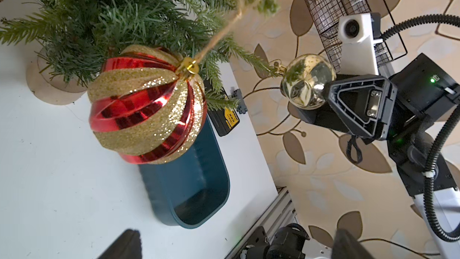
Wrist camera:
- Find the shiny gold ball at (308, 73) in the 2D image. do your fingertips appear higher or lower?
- In the 2D image, the fingertips appear lower than the shiny gold ball at (308, 73).
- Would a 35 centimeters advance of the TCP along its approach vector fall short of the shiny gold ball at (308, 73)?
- nope
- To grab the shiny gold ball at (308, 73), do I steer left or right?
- I'd say right.
